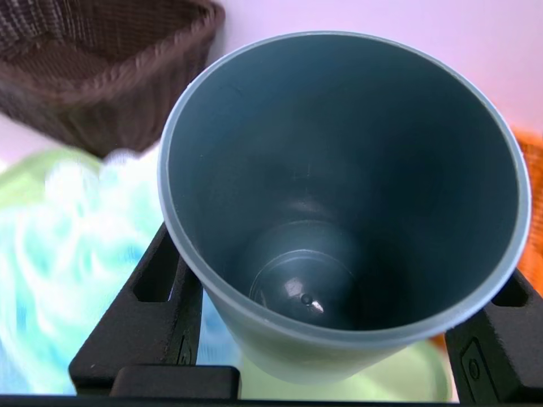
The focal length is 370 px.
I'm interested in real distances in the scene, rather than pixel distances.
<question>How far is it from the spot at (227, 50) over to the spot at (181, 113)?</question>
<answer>34.6 cm.</answer>
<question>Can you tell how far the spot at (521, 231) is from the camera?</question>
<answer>6.4 cm.</answer>
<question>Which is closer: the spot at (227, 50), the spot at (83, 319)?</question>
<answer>The spot at (83, 319).</answer>
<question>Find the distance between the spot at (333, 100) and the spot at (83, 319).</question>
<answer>13.2 cm.</answer>
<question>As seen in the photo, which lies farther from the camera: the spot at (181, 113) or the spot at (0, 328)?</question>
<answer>The spot at (0, 328).</answer>
